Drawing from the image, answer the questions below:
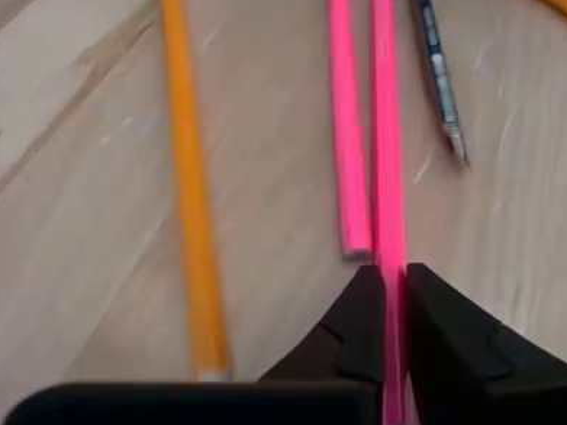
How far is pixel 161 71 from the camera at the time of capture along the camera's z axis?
0.453ft

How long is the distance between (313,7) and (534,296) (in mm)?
106

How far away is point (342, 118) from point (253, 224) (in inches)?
1.46

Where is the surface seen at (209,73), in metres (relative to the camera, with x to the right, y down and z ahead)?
(-0.020, -0.040, 0.136)

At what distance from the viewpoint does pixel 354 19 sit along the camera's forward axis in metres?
0.141

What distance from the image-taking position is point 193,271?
106 millimetres

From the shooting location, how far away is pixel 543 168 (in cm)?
10.9

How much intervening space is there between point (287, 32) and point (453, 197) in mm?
72

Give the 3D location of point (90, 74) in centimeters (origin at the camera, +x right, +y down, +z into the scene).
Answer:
(-5.4, -3.9, 14.0)

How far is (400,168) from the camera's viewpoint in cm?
11.4

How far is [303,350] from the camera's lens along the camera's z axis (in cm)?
6.6

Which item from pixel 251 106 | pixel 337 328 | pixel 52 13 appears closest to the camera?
pixel 337 328

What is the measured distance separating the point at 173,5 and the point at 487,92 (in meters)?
0.097

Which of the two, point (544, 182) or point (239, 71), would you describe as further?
point (239, 71)

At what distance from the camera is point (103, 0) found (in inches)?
6.09

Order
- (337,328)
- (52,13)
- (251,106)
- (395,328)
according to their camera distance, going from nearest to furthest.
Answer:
(337,328)
(395,328)
(251,106)
(52,13)

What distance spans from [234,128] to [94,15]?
2.54 inches

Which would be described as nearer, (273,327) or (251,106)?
(273,327)

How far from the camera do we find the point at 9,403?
0.323 feet

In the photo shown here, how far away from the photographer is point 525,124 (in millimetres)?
116

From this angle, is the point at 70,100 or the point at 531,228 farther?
the point at 70,100

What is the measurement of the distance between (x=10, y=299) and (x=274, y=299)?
0.057 metres

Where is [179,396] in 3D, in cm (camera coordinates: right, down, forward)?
(-0.8, 1.4, 3.6)
